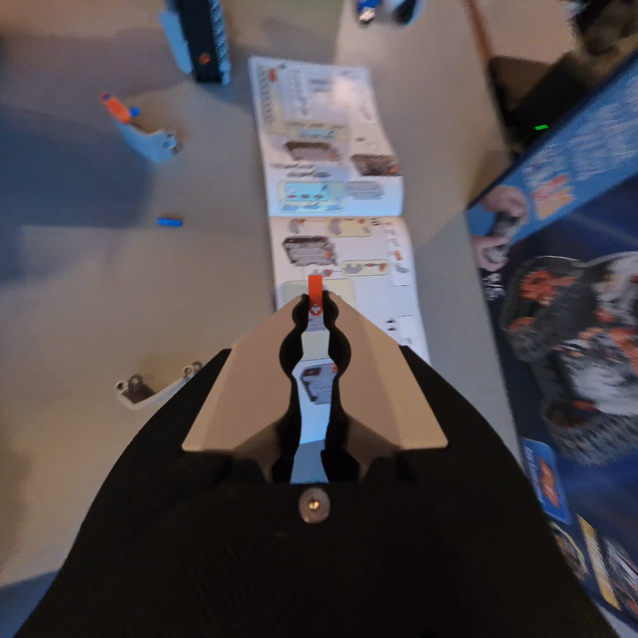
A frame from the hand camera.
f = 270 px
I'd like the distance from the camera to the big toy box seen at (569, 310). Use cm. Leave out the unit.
18.2
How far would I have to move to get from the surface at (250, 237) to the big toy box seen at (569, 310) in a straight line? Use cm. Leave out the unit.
24.2
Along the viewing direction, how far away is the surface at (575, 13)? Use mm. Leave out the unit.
1581
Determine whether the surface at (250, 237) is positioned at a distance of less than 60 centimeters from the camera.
yes
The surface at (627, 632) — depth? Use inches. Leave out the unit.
8.3
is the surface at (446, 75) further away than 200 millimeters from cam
yes
